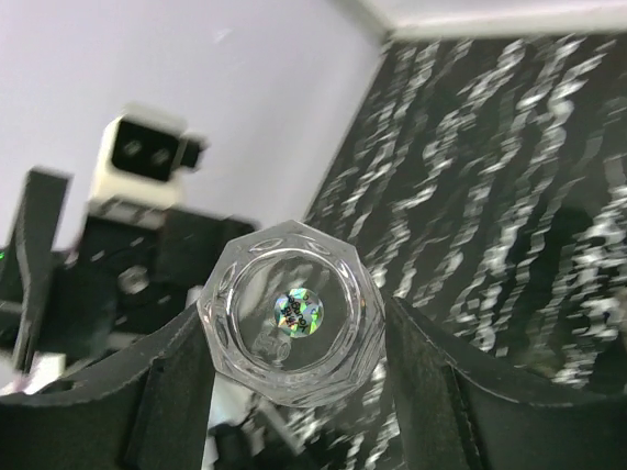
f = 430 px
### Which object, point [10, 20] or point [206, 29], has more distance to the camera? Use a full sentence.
Looking at point [10, 20] and point [206, 29], the one further back is point [206, 29].

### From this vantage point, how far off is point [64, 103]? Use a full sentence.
Point [64, 103] sits 24.7in from the camera.

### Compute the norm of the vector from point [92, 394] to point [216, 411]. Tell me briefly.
Straight-line distance, point [92, 394] to point [216, 411]: 33.9in.

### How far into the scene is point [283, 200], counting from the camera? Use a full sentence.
The camera sees point [283, 200] at a depth of 35.1in.

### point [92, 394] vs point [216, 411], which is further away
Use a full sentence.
Between point [92, 394] and point [216, 411], the one lying at greater depth is point [216, 411].

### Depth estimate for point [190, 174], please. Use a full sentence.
Point [190, 174] sits 30.1in from the camera.

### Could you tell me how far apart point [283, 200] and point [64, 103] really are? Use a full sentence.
The estimated distance from point [64, 103] to point [283, 200] is 16.6in.

